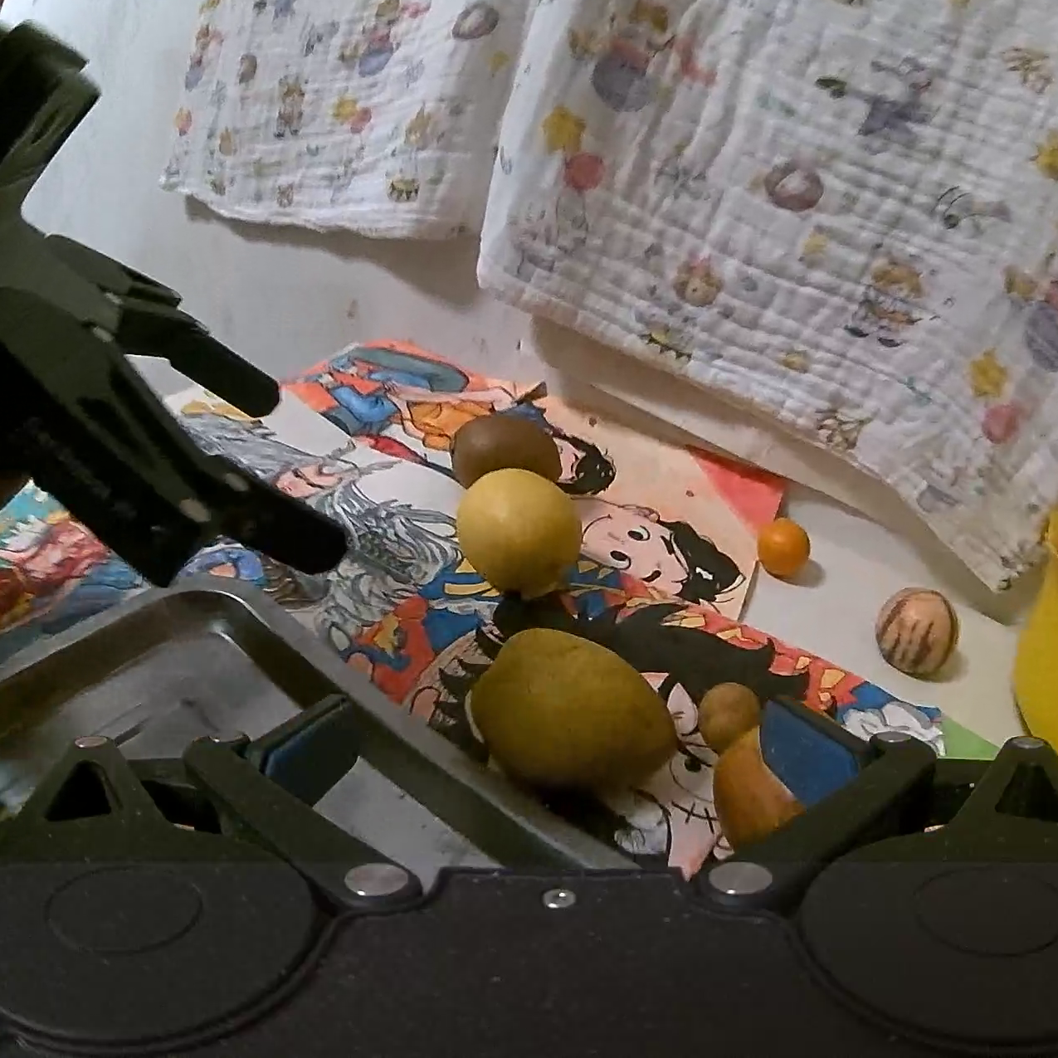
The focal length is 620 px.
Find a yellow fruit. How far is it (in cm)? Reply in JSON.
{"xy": [563, 714], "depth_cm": 19.0}
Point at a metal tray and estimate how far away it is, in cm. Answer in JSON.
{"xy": [195, 659], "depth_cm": 21.6}
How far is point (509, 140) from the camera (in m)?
0.335
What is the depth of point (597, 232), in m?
0.359
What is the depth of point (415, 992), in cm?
4.0
